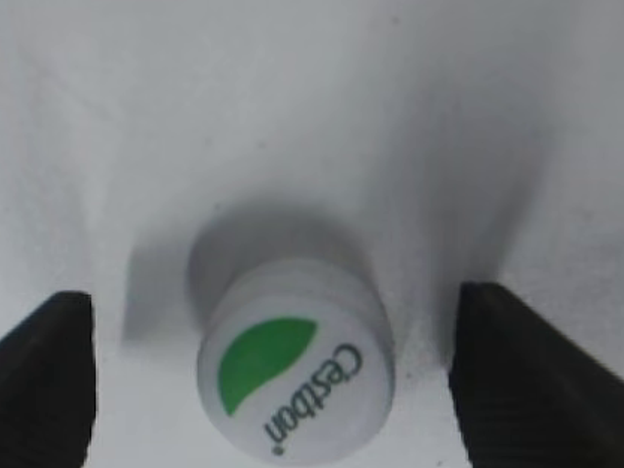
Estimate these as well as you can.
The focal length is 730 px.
How far does the camera sit from the cap seen at (x=295, y=383) in millimetres?
=> 109
How far does the camera sit from the spot at (x=611, y=280) in millimetres?
=> 111
How far does the camera sit from the spot at (x=578, y=66) in millimetres?
=> 100
